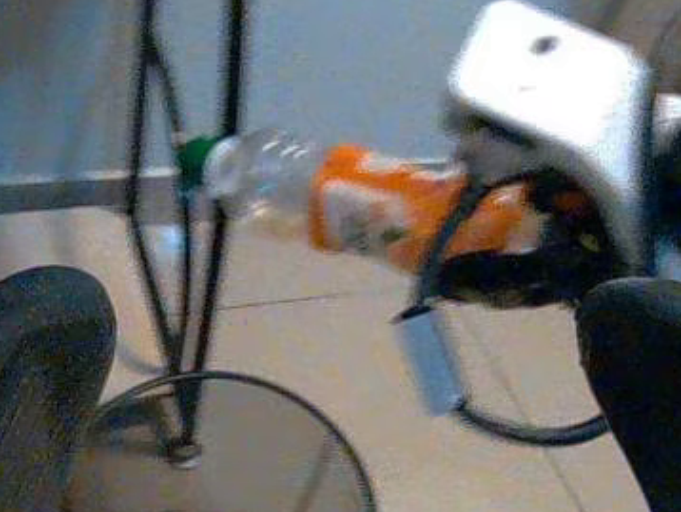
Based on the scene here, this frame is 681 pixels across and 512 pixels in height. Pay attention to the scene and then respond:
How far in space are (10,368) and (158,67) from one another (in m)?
0.77

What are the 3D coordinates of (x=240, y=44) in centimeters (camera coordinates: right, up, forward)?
(-7.6, 16.0, 57.8)

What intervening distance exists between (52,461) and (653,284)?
72mm

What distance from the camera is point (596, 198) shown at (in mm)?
228

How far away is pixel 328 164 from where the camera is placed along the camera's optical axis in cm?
33.9

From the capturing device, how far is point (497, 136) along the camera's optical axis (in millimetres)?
222

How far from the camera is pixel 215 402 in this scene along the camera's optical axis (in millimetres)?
712

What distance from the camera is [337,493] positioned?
0.67m

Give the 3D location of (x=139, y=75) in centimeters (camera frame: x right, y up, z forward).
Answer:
(-22.4, 20.2, 84.2)

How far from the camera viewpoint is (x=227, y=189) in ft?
1.22

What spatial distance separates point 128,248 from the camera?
0.95 metres

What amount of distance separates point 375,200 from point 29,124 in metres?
0.72

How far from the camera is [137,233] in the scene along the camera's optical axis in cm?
94.2

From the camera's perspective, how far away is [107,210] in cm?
99.8

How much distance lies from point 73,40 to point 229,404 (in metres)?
0.46

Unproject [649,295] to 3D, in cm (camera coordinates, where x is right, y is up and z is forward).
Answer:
(3.6, -0.5, 9.2)
